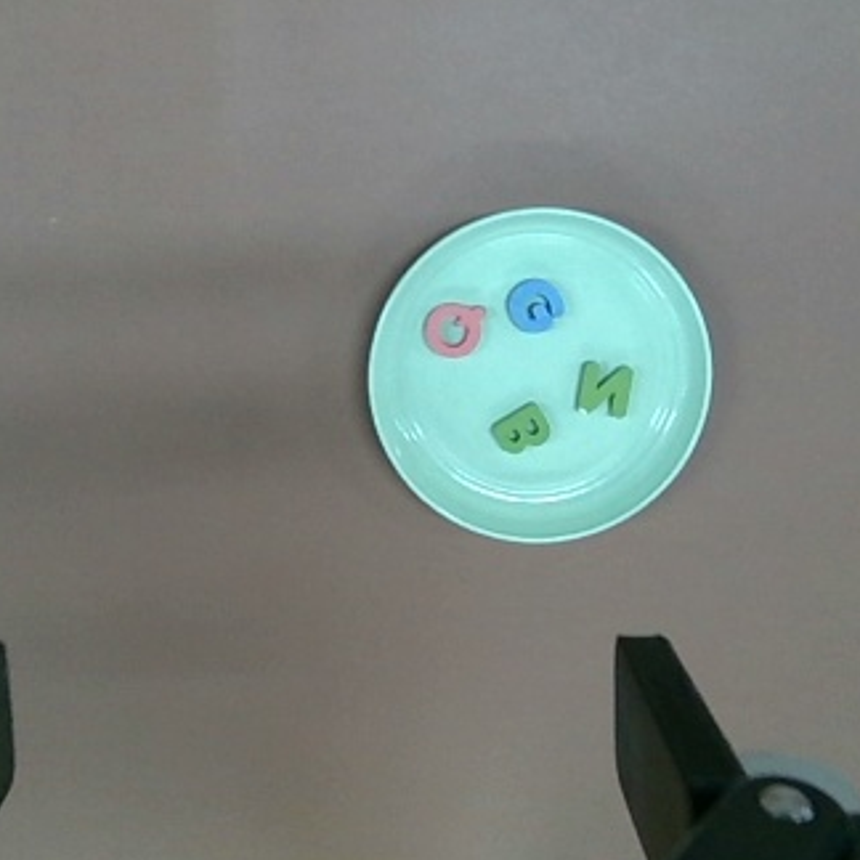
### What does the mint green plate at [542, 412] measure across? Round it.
20 cm

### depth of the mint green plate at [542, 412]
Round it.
61 cm

